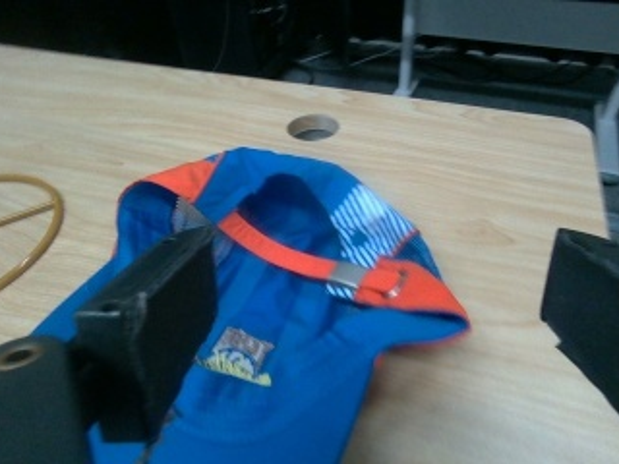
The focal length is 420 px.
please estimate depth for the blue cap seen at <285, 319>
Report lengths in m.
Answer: 0.243 metres
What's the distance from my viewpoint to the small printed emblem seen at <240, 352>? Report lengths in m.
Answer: 0.233 metres
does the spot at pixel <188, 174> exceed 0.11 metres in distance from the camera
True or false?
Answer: True
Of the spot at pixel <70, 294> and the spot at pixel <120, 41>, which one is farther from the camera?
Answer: The spot at pixel <120, 41>
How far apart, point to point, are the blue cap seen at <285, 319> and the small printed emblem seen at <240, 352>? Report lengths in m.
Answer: 0.030 metres
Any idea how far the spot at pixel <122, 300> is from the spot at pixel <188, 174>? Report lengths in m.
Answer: 0.203 metres
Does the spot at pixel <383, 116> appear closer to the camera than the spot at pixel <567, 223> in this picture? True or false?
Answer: False
